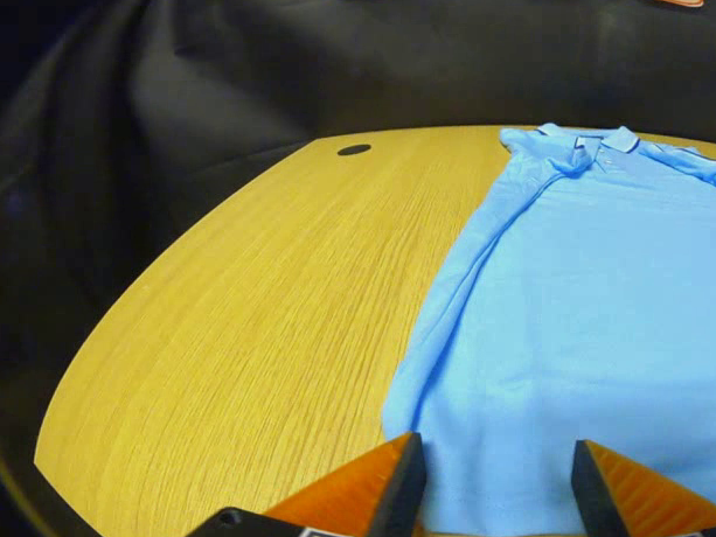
Distance from the table located at (249,343) to the shirt located at (645,343)?
Answer:
I'd say 22.4 centimetres.
Taking 29 centimetres as the threshold, is the table located at (249,343) beyond it from the camera? Return a boolean.
Answer:
false
Work out how far point (584,281) is from the camera's viewpoint.
Answer:
19.0 centimetres, roughly.
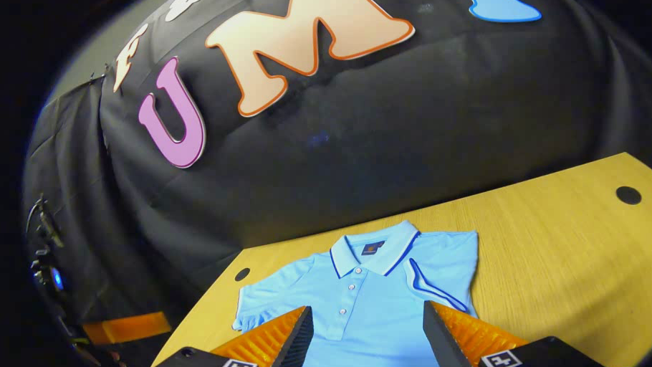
Distance from point (386,217) to the light blue polo shirt located at (365,333)?
Answer:
I'd say 28.0 centimetres.
Taking 10 centimetres as the threshold, is the light blue polo shirt located at (365,333) beyond it from the camera? Return a boolean.
Answer:
true
Work out how far point (438,101) is from the camera's viewpoint.
Answer:
32.1 centimetres, roughly.
